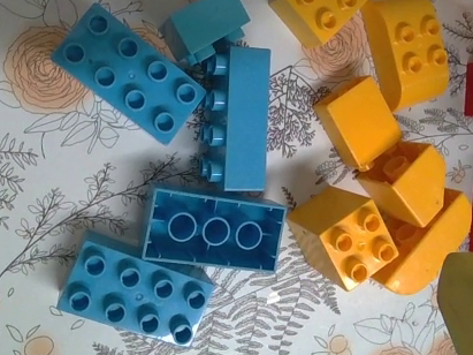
- the blue lego @ (215, 19) aperture needed: 1.9 centimeters
- the small blue brick @ (115, 289) aperture needed: 3.1 centimeters
- larger of pair the small blue brick @ (115, 289) and the blue lego @ (215, 19): the small blue brick
- the blue lego @ (215, 19) depth (from camera): 19.4 centimeters
- the small blue brick @ (115, 289) depth: 19.6 centimeters
